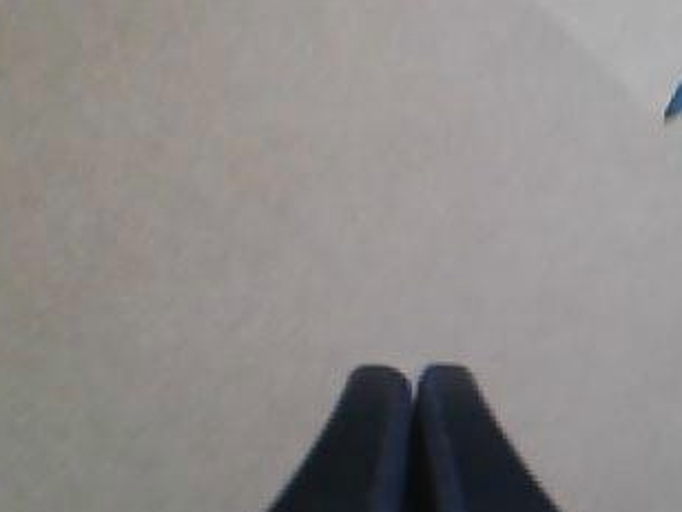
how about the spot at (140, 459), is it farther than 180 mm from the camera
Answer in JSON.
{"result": true}
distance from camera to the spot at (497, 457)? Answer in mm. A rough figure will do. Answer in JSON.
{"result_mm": 99}
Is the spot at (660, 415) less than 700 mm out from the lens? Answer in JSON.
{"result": true}
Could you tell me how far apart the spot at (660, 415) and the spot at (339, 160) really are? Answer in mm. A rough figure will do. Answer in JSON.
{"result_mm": 134}
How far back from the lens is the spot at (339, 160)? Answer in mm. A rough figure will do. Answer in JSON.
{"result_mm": 375}
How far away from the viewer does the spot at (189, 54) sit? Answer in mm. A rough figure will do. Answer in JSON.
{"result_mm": 387}
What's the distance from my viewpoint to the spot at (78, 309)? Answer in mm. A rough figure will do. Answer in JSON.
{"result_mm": 359}
